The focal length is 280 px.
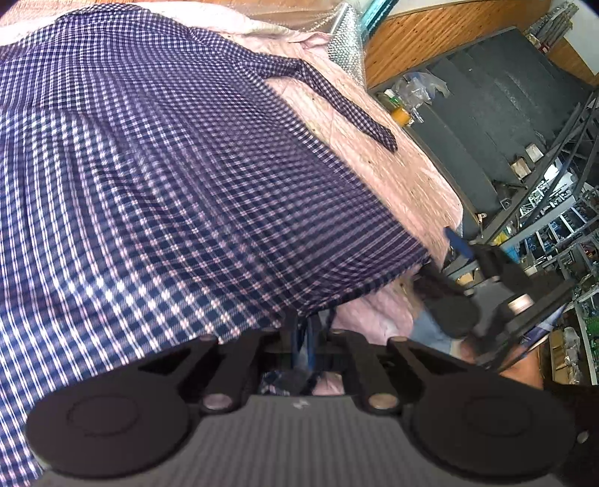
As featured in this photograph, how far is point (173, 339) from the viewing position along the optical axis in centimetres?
15.1

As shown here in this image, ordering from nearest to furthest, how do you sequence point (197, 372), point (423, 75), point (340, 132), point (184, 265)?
point (197, 372)
point (184, 265)
point (340, 132)
point (423, 75)

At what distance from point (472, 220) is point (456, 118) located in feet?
2.838

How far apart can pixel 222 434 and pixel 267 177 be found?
262 mm

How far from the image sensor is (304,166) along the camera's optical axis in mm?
328

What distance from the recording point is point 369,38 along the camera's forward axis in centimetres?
80.6

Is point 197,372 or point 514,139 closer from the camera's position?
point 197,372

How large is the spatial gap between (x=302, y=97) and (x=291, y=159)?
0.211 metres

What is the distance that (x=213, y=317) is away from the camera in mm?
171

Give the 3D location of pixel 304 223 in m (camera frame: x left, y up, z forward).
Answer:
(-0.003, 0.028, 0.274)

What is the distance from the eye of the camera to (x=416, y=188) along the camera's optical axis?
0.510 m

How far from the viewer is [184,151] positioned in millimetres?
234

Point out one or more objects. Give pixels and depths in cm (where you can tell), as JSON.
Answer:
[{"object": "pink quilt", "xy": [412, 180], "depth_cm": 52.5}, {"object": "navy-and-white checked garment", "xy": [169, 169]}]

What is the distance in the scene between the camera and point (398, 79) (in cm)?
138.0

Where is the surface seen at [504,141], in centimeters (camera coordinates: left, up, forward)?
(-154.6, 84.5, 158.4)

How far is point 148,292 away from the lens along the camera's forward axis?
15.6 cm

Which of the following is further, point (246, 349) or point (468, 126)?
point (468, 126)

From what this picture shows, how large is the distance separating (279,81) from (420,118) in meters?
1.328
